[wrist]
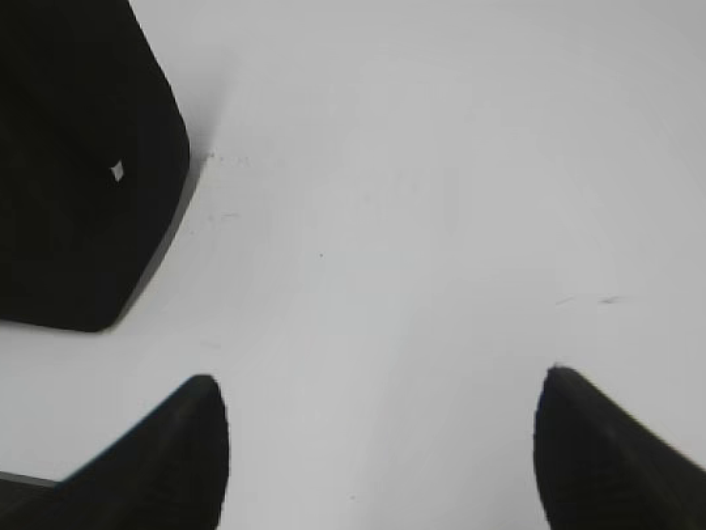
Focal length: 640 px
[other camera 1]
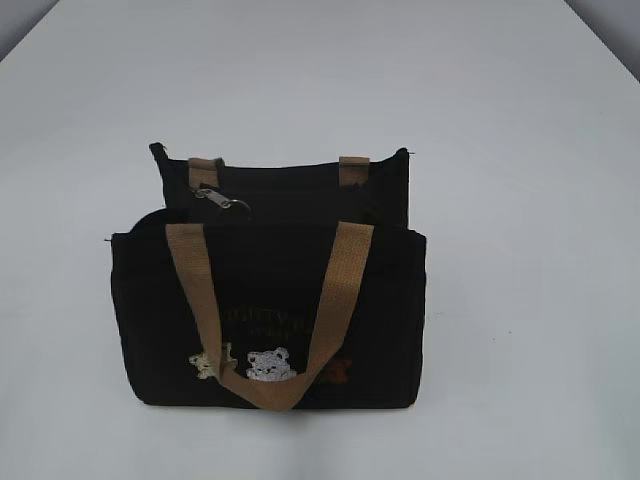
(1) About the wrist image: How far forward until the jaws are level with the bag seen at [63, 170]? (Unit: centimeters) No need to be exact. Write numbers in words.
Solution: twenty-one centimetres
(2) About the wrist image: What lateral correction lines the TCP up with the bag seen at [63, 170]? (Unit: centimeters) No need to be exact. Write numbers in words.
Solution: left by fifteen centimetres
